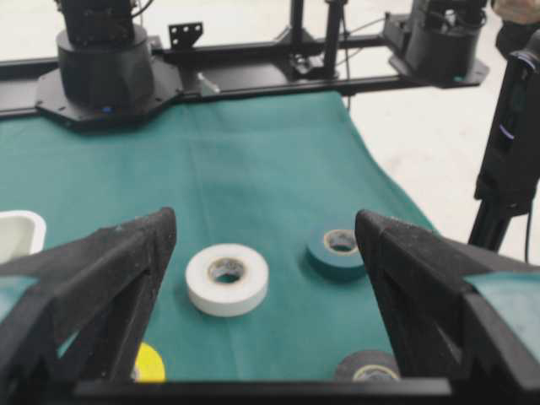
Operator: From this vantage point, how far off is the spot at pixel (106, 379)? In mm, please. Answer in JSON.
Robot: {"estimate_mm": 122}
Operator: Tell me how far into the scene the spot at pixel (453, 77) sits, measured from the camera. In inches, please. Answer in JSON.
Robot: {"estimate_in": 32.4}
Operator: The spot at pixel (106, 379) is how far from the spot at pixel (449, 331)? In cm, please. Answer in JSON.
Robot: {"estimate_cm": 7.6}
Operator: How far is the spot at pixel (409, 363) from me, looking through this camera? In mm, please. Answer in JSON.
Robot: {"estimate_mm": 125}
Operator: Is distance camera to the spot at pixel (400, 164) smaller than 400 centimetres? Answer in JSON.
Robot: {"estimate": true}
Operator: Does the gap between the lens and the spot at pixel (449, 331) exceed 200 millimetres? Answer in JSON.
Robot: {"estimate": false}
